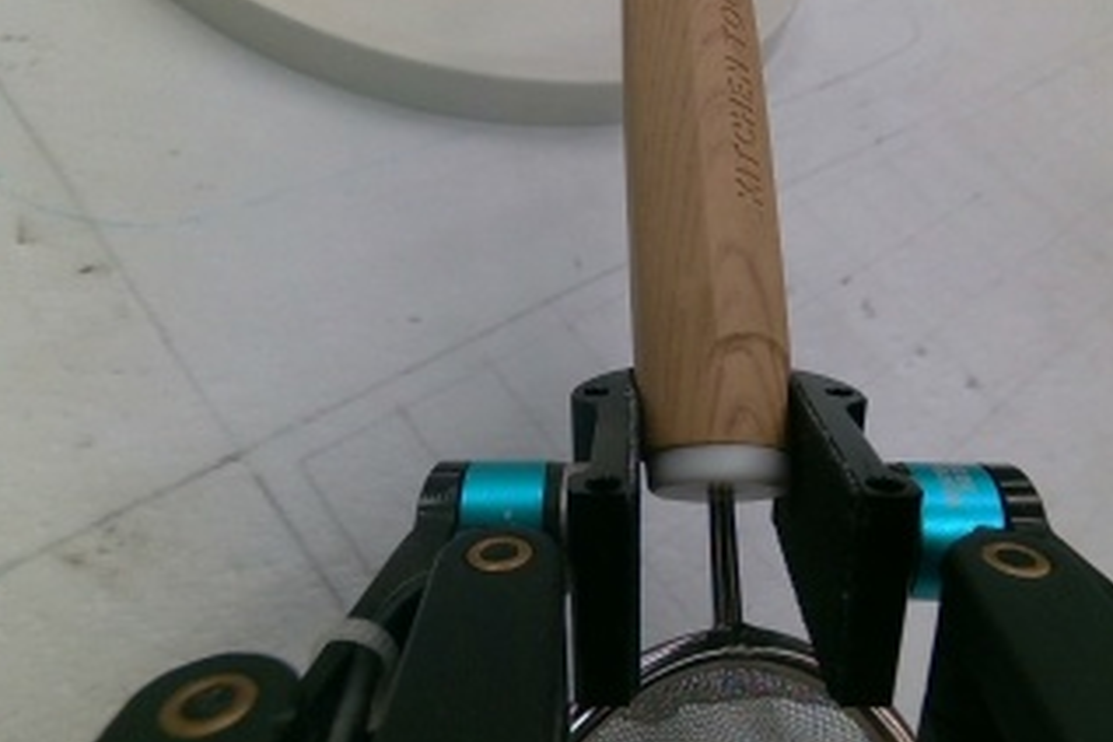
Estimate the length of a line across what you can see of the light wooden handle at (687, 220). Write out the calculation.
Actual span: about 1.7 cm
Opposite edges: (633, 223), (776, 216)
Apparent span = sqrt((776 - 633)^2 + (223 - 216)^2) = 143 px
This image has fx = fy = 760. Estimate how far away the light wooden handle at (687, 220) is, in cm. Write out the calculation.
Distance from the camera = focal length * actual span / apparent span = 760 * 1.7 / 143 = 9.0 cm
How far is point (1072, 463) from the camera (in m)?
0.18
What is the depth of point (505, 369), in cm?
14.9
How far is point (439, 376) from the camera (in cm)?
14.4
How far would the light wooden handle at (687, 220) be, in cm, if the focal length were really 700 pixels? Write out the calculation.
Distance from the camera = focal length * actual span / apparent span = 700 * 1.7 / 143 = 8.3 cm
